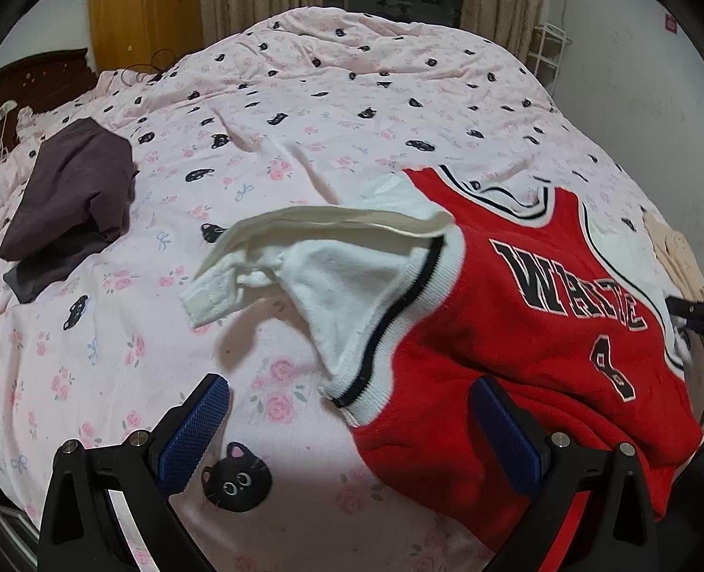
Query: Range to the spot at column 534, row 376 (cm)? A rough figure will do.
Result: Close to 10 centimeters.
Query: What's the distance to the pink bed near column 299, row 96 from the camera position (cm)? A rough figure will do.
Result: Somewhere near 43 centimeters.
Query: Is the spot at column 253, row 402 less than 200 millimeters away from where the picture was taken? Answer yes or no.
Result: Yes
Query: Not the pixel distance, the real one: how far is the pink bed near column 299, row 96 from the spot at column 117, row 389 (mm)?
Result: It comes to 512 millimeters.
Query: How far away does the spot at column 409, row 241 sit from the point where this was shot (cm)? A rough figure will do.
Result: Roughly 11 centimeters from the viewpoint.
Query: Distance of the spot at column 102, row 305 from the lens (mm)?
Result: The spot at column 102, row 305 sits about 134 millimeters away.
